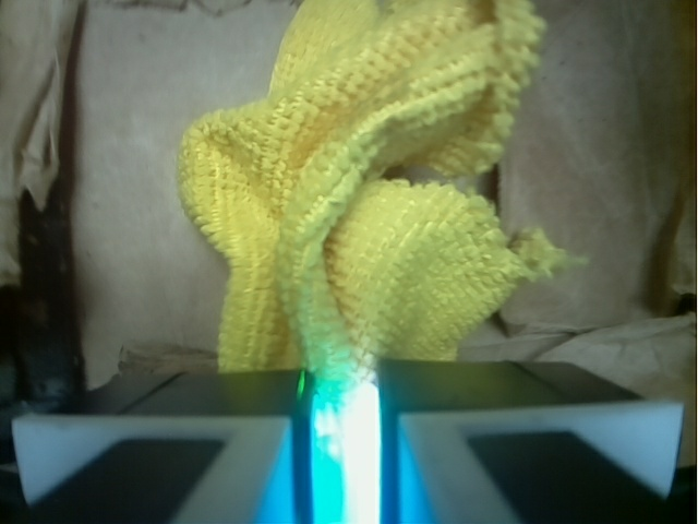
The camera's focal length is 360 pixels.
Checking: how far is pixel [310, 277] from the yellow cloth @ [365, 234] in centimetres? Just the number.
1.4
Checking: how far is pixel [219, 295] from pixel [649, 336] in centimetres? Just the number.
11.8
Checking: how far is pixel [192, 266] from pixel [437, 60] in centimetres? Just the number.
6.8
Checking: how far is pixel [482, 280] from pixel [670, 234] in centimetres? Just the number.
6.9
